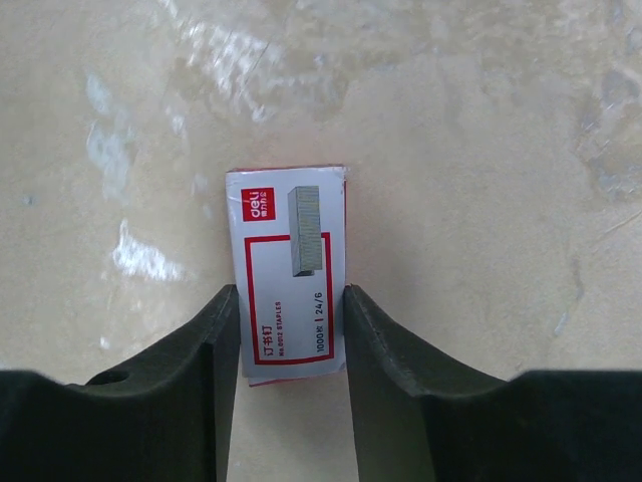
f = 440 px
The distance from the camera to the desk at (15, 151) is 13 centimetres.
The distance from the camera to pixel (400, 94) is 15 centimetres.
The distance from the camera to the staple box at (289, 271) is 14 centimetres.
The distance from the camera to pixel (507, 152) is 16 centimetres.
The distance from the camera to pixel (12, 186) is 14 centimetres.
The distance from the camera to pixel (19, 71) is 13 centimetres.
